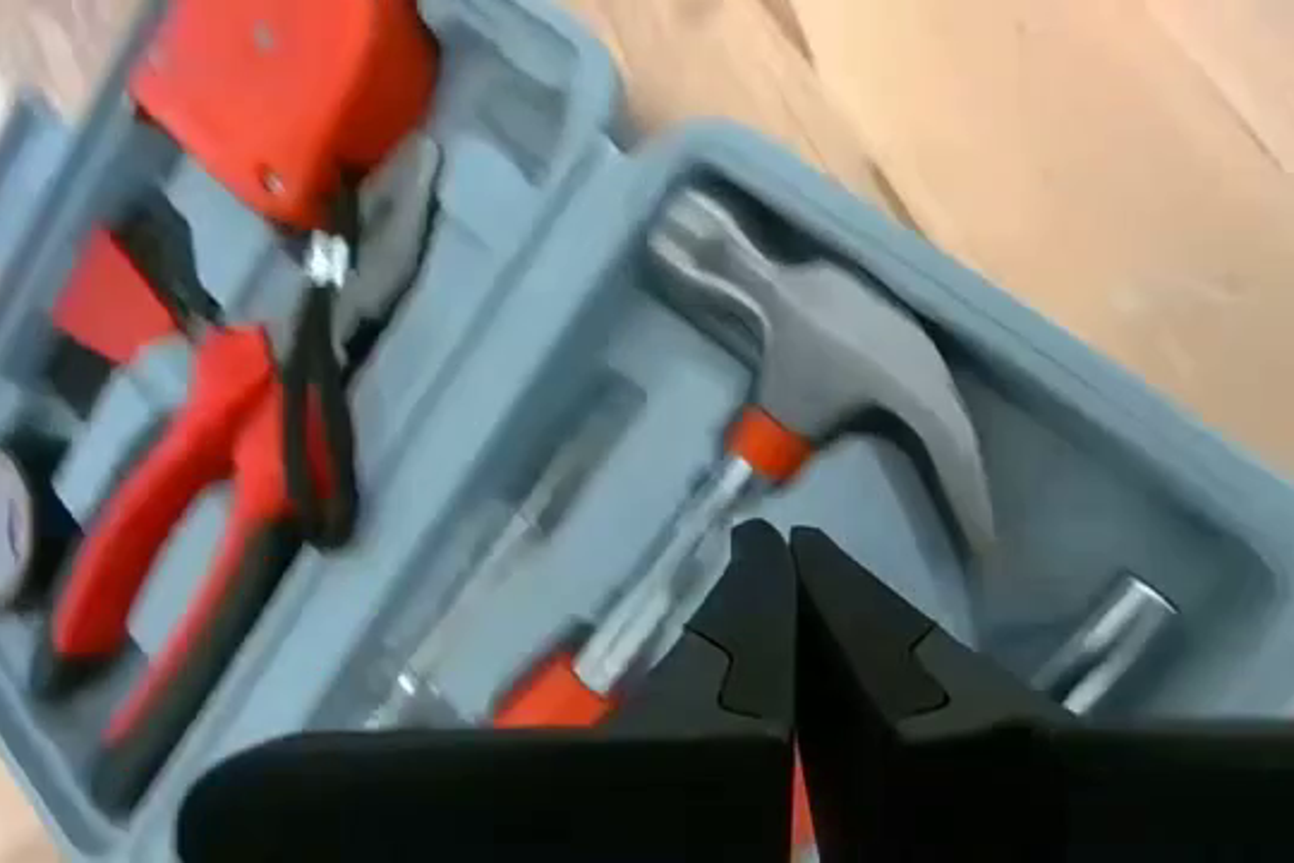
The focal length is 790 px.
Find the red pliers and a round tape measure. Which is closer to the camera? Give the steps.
Red pliers: at (257, 432), depth ~ 15.5 cm
Round tape measure: at (17, 528), depth ~ 18.4 cm
Compare the depths: 15.5 < 18.4
Closer to the camera: red pliers
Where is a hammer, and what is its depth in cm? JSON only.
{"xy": [849, 363], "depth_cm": 11.1}
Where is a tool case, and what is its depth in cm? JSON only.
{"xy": [540, 315], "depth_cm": 13.0}
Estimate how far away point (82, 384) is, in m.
0.189
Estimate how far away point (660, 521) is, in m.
0.126
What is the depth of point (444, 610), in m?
0.140
